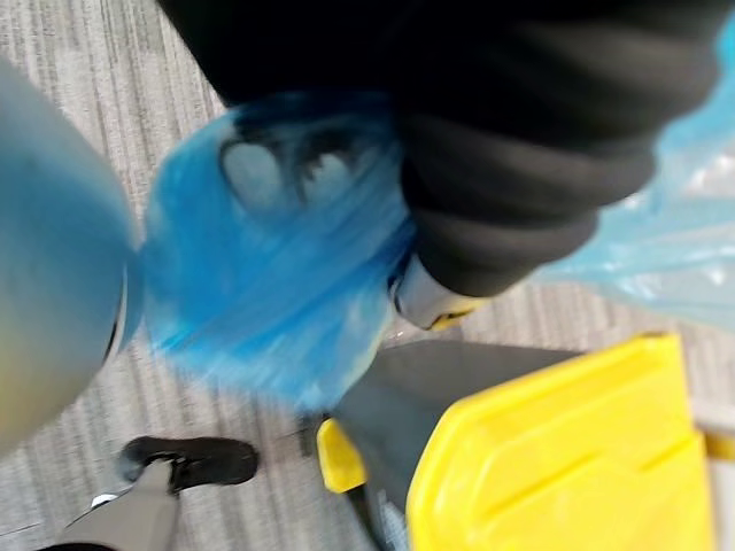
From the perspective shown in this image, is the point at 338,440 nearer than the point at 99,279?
No

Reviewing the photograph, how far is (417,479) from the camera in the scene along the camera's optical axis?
244 mm

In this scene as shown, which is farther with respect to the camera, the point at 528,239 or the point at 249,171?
the point at 249,171

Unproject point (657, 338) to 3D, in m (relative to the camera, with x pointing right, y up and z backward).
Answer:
(0.286, -0.056, -0.358)

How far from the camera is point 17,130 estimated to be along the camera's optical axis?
0.090m

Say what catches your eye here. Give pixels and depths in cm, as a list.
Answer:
- yellow lid (573,458): 27.1 cm
- blue bag (263,254): 10.5 cm

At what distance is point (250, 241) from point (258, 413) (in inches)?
21.82

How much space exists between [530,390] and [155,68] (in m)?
0.681

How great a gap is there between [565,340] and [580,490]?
691mm

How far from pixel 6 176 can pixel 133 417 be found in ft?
1.817

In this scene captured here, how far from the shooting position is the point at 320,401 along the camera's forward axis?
0.136m

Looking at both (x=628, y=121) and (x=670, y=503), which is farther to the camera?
(x=670, y=503)

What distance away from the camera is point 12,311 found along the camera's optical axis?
0.290ft

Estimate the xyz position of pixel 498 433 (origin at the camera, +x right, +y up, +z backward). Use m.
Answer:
(0.087, -0.109, -0.253)

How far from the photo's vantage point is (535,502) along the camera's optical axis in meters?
0.249

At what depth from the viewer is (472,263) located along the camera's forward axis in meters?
0.066

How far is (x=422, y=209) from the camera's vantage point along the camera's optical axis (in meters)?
0.064

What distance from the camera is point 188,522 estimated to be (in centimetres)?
53.6
